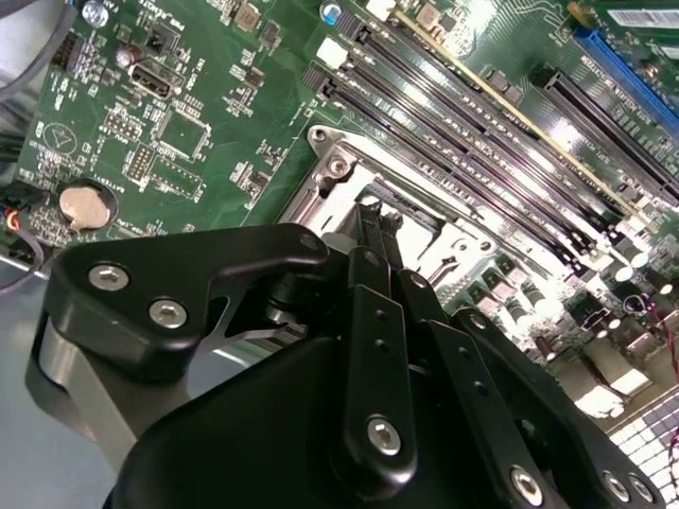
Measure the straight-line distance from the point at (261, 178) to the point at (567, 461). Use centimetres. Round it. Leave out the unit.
14
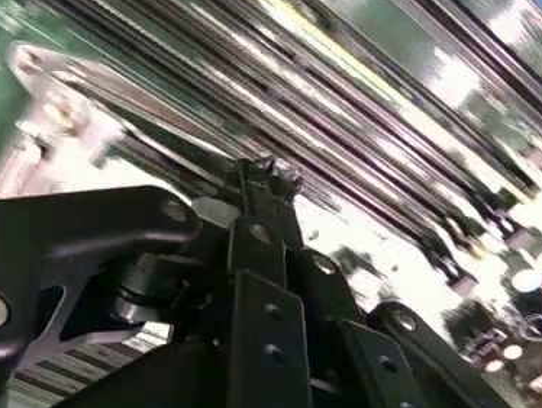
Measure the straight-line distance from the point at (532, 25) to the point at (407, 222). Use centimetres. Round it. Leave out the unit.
6
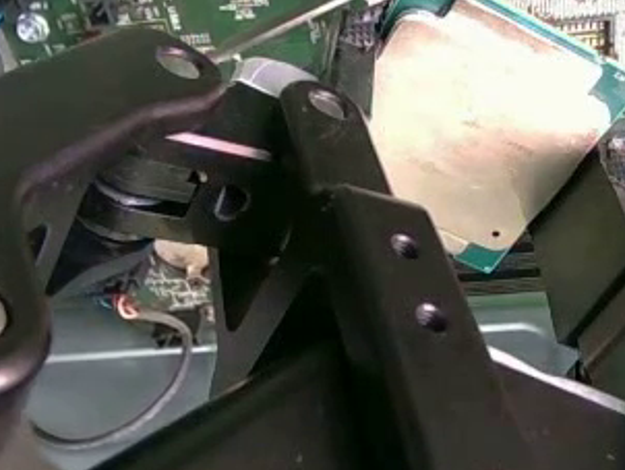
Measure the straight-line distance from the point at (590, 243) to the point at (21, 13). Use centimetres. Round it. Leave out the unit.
15
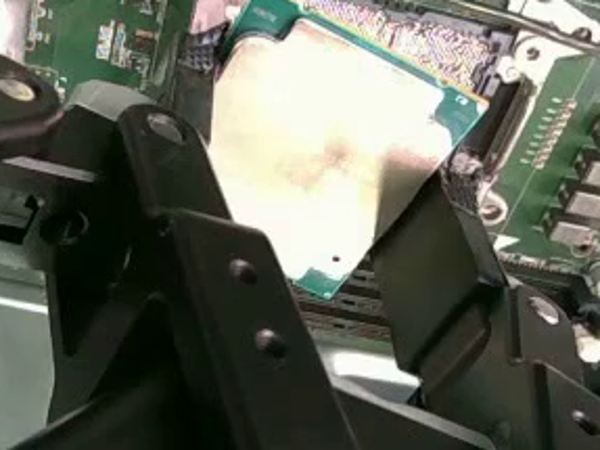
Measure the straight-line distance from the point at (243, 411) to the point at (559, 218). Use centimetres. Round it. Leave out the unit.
18
